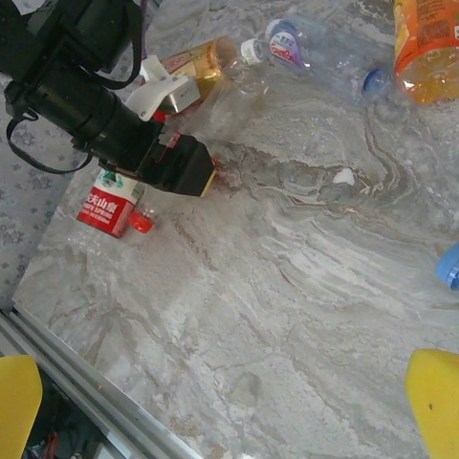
> Position of the orange label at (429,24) w.r.t. the fingertips, camera axes x right, y down, z forward, in metres.
(0.168, -0.200, 0.203)
